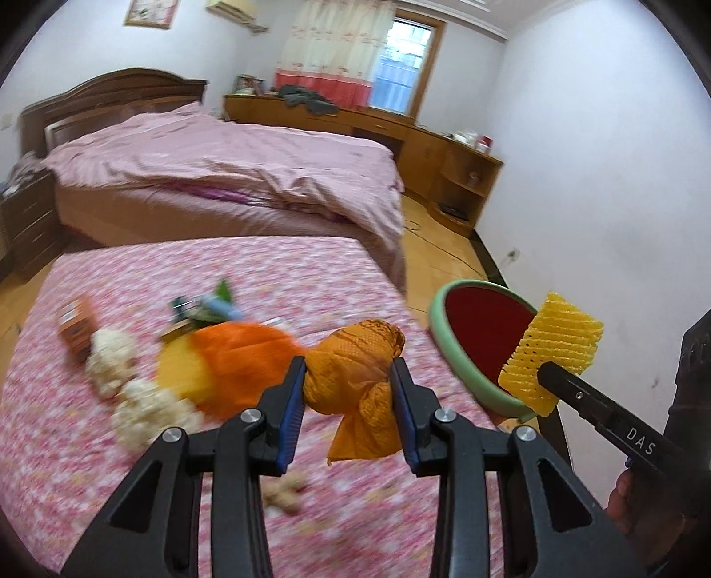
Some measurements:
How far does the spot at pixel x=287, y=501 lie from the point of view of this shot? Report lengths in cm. Approximately 14.8 cm
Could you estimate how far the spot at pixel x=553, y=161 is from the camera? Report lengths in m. Approximately 1.181 m
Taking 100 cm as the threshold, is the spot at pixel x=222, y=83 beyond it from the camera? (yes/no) Yes
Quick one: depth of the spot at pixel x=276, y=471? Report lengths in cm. Approximately 6.1 cm
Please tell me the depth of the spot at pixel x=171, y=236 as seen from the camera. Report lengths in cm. Approximately 78.5 cm
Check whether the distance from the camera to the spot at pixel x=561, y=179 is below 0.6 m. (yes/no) No
